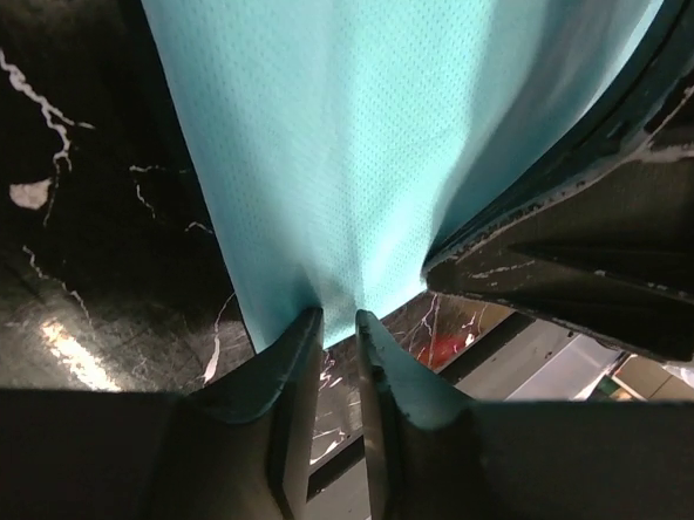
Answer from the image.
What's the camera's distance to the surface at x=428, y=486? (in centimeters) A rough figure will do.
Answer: 5 centimeters
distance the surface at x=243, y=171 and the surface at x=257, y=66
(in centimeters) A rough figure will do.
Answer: 2 centimeters
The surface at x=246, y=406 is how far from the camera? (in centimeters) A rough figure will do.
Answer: 7 centimeters
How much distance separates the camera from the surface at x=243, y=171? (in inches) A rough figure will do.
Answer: 4 inches
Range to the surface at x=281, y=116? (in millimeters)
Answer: 98 millimeters
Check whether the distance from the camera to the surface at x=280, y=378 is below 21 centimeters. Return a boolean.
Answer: True
